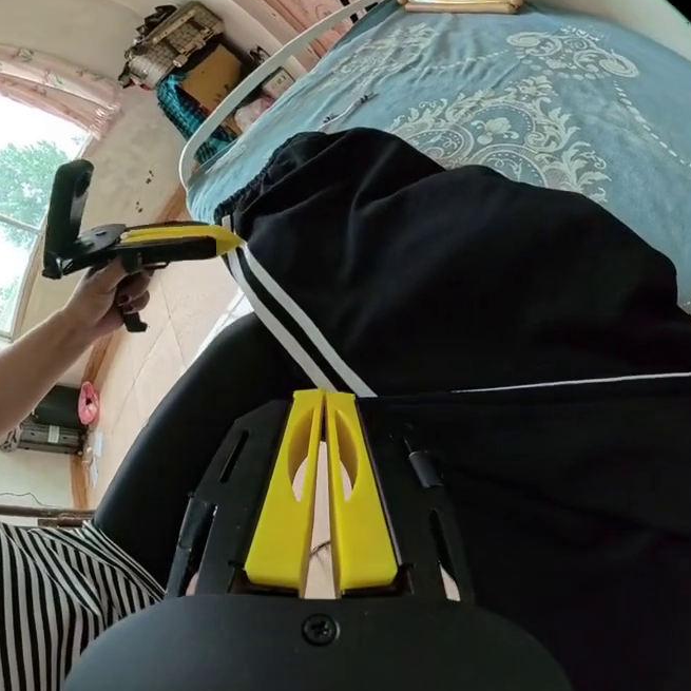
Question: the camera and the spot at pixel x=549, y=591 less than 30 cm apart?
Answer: yes

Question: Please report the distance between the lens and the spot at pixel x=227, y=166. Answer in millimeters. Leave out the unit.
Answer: 704

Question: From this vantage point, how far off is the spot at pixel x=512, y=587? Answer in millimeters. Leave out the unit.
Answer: 160

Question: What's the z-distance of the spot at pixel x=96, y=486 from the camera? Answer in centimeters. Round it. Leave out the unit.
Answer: 223

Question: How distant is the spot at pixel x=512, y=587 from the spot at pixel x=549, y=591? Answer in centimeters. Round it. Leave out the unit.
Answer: 3

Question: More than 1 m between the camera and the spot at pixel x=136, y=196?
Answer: yes

